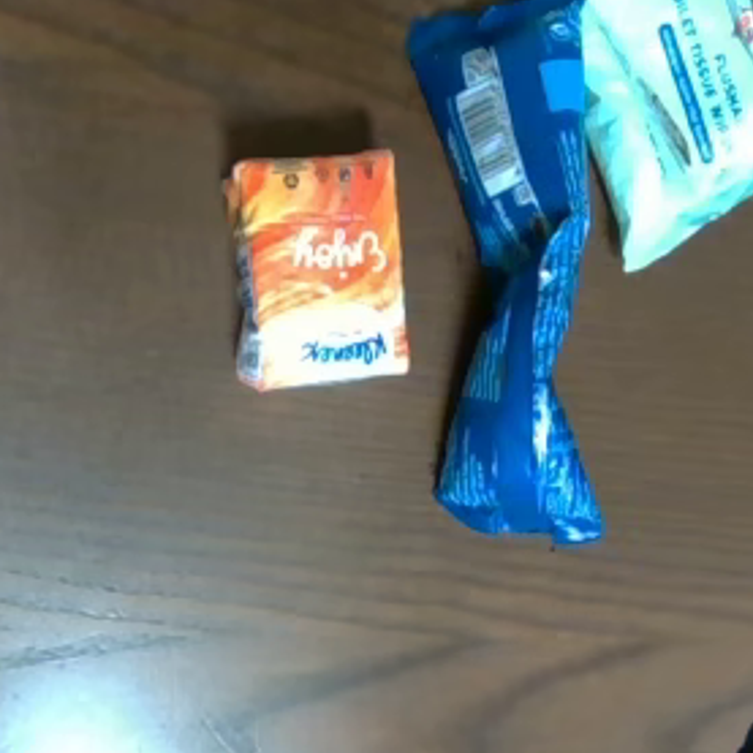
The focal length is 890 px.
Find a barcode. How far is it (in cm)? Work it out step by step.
Location: (479, 101)
Opposite edges: (474, 84), (508, 187)
Apparent size = sqrt((508 - 474)^2 + (187 - 84)^2) = 108 px
True size: about 3.6 cm
Depth = focal length * true size / apparent size = 890 * 3.6 / 108 = 29.7 cm
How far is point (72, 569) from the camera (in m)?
0.304
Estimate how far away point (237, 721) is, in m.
0.327
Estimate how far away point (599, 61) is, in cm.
29.3
